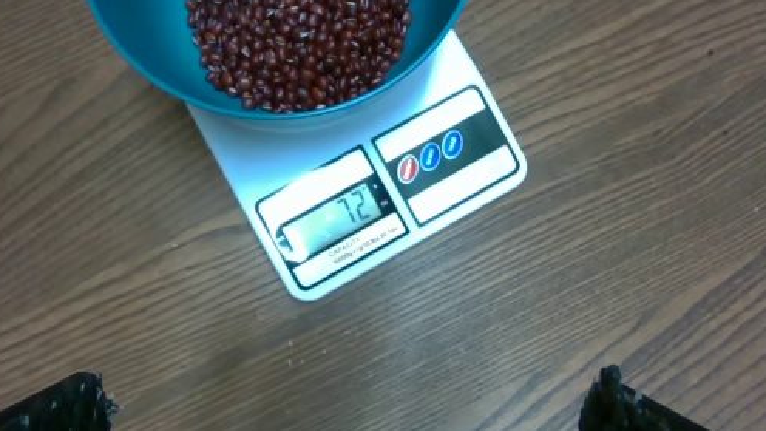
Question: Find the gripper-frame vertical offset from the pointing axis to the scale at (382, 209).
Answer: 0.042 meters down

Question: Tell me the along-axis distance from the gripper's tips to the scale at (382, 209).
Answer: 0.182 meters

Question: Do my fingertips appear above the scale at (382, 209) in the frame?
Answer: no

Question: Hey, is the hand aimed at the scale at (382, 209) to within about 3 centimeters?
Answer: no

